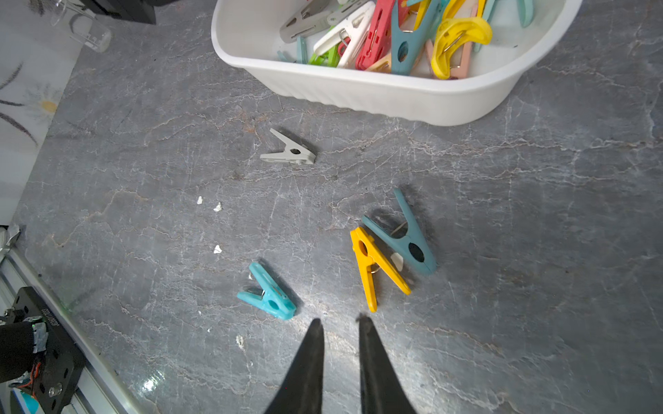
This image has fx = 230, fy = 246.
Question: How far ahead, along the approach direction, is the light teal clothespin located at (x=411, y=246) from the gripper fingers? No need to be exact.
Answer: 3 inches.

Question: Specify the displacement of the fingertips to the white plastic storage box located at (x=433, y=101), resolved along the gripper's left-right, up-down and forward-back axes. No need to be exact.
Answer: Right 2 inches, up 3 inches and forward 3 inches.

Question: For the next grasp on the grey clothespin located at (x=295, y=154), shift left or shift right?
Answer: Left.

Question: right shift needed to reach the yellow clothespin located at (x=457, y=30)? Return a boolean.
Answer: True

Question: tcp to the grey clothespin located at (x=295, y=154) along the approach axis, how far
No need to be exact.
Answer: 6 inches.

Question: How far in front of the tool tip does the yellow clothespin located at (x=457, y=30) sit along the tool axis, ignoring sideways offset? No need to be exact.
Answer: 5 inches.

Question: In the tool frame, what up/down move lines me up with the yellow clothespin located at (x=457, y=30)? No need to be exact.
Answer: Up 4 inches.

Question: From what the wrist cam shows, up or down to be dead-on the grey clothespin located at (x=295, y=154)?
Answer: Up.

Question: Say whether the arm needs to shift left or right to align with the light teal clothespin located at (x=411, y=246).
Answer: Right.

